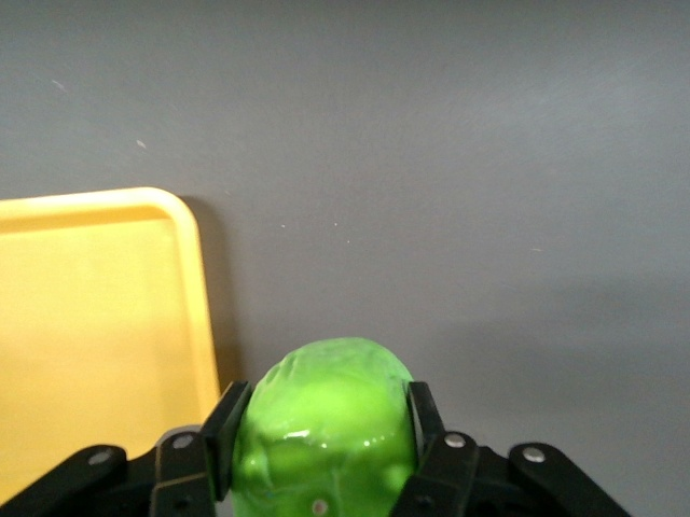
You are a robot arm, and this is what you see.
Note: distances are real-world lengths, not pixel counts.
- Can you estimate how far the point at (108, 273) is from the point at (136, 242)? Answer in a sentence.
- The 3D distance between the point at (136, 242) and the point at (108, 273) comes to 3.6 cm.
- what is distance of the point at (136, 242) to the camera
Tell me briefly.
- The scene depth at the point at (136, 242) is 34.4 cm.
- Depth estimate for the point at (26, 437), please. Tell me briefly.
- The depth of the point at (26, 437) is 36.1 cm.
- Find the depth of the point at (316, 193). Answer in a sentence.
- From the viewpoint of this photo, the point at (316, 193) is 33.5 cm away.
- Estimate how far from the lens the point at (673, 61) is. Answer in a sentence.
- In this image, the depth of the point at (673, 61) is roughly 31.6 cm.
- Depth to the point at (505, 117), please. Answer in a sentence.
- In camera coordinates, the point at (505, 117) has a depth of 32.4 cm.
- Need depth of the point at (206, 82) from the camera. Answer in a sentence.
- The camera is separated from the point at (206, 82) by 32.9 cm.
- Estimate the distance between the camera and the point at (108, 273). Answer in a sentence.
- The point at (108, 273) has a depth from the camera of 34.7 cm.
